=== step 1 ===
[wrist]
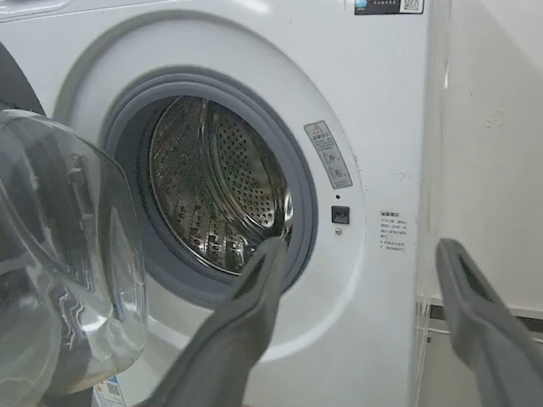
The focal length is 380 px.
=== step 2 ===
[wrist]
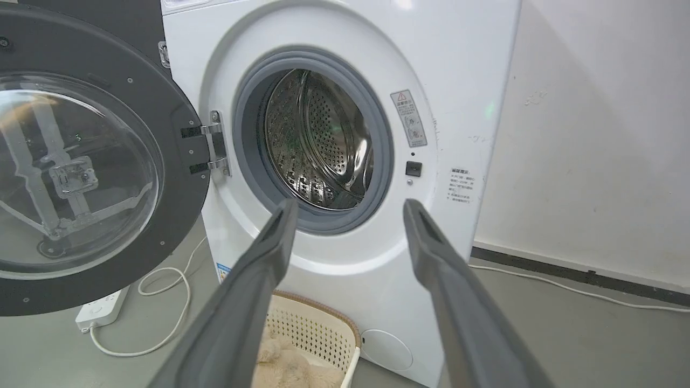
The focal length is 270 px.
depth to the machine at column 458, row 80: 12.4 inches
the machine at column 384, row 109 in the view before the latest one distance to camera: 14.9 inches
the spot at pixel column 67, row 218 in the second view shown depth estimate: 15.2 inches
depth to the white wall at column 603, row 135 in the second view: 26.6 inches
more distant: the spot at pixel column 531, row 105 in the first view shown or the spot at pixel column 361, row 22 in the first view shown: The spot at pixel column 531, row 105 in the first view shown
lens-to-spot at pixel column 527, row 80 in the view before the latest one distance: 28.9 inches
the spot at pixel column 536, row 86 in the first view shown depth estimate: 28.6 inches
